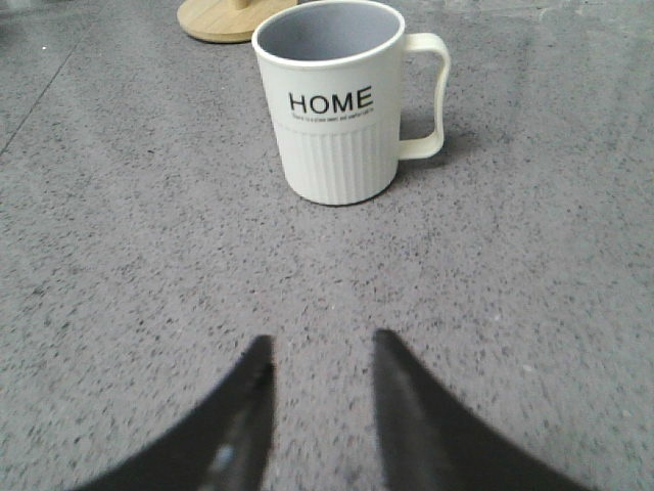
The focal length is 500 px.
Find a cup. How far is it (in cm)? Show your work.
Location: (323, 123)
Endpoints: (271, 117), (448, 74)
Size in pixels = sqrt((448 - 271)**2 + (117 - 74)**2) = 182 px
True size ~ 9.8 cm
Depth = focal length * true size / size in pixels = 500 * 9.8 / 182 = 26.9 cm
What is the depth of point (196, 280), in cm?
27.1
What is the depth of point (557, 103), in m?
0.35
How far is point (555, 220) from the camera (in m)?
0.27
